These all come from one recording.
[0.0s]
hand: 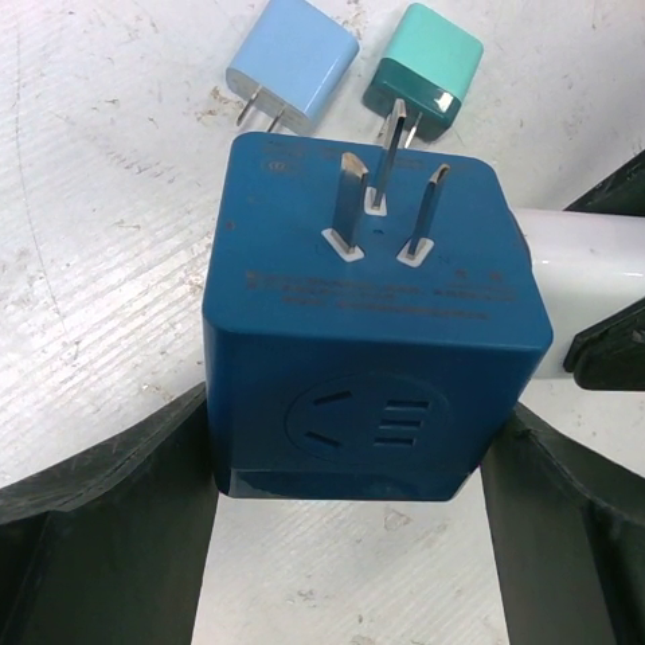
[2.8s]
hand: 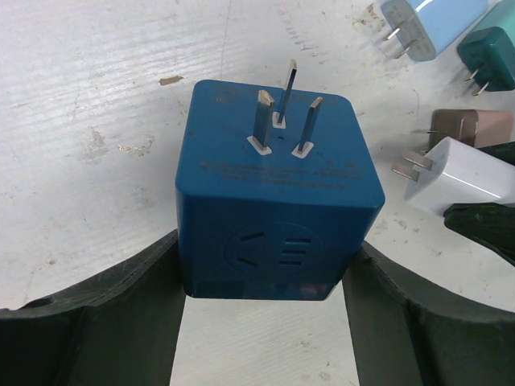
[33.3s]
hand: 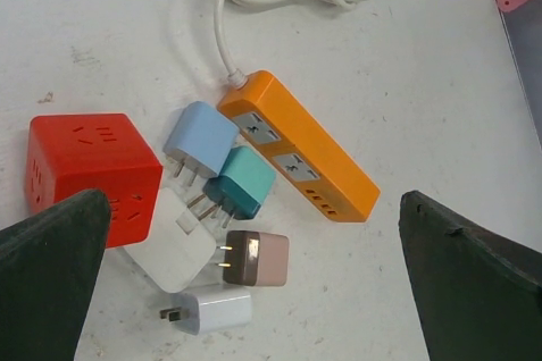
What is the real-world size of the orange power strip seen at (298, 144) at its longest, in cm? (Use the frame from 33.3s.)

It's about 15.7 cm long.

